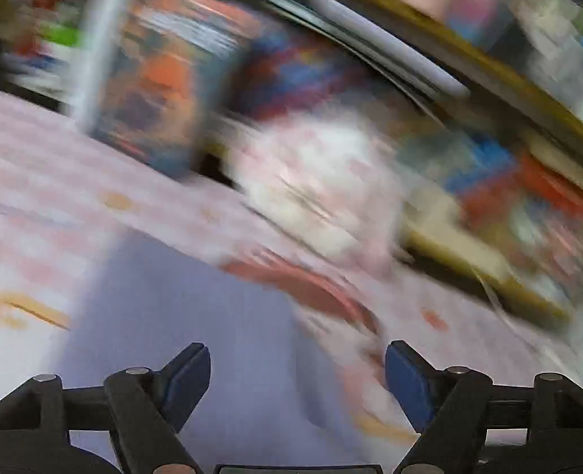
Which has the larger depth value, the point at column 155, row 142 or the point at column 281, row 94?
point at column 281, row 94
Along the viewing direction, how far away is the point at column 413, row 472 in m?
0.059
Using depth, how far is the point at column 413, row 472 from the point at column 155, row 142 in m?
0.522
please estimate depth for the point at column 431, row 145
I need it in m.
0.628
